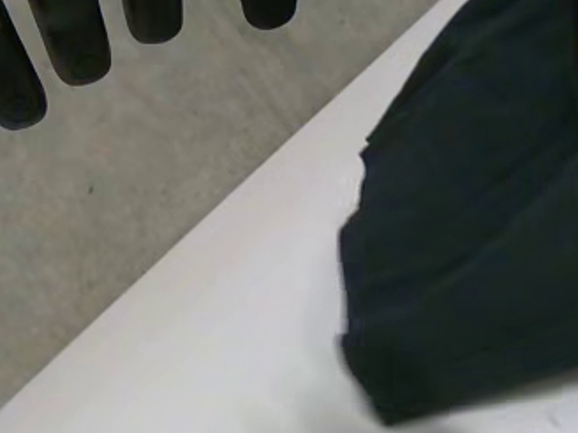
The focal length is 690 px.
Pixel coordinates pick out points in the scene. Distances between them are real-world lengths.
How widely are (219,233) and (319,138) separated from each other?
13.7cm

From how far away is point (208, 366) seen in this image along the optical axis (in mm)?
461

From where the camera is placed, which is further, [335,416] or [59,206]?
[59,206]

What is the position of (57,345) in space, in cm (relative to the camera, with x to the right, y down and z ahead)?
(-23.7, 13.3, 69.7)

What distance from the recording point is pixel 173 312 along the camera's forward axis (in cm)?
58.1

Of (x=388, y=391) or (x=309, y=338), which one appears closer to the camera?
(x=388, y=391)

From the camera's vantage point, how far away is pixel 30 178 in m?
0.67

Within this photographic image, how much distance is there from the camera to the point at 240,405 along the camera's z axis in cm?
39.9

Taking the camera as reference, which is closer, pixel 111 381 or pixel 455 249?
pixel 455 249

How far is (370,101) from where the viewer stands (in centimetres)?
67.9

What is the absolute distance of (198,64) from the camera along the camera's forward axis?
2.337 feet

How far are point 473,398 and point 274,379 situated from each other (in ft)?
0.45

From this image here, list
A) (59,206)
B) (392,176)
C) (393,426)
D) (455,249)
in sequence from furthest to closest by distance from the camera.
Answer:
(59,206) > (392,176) > (455,249) > (393,426)

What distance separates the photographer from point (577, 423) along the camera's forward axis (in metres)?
0.26

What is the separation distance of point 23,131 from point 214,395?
0.36 m

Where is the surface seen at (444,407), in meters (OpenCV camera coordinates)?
(0.069, 0.085, 0.301)

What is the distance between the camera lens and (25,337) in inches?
26.98

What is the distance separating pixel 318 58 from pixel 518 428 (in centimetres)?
55.7

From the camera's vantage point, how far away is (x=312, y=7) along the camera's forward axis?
75.1cm

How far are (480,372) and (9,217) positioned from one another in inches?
20.07

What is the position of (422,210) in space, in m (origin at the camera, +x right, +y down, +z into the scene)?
(0.082, -0.003, 0.428)

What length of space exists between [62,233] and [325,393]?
415 millimetres

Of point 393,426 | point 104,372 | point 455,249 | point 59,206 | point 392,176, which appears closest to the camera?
point 393,426
